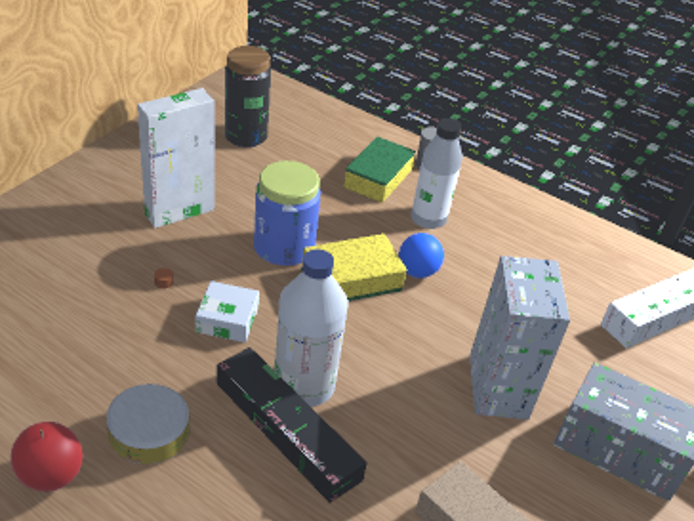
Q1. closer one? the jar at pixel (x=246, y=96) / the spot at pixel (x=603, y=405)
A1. the spot at pixel (x=603, y=405)

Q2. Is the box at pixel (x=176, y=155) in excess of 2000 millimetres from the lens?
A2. no

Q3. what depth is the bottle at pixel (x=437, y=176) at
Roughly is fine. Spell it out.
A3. one thousand one hundred sixty-five millimetres

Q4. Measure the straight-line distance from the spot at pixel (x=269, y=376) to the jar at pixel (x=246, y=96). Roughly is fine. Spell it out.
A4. four hundred seventy-seven millimetres

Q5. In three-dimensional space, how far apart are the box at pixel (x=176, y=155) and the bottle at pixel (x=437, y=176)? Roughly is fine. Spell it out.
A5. three hundred thirty-five millimetres

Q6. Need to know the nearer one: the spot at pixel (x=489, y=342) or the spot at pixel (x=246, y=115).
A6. the spot at pixel (x=489, y=342)

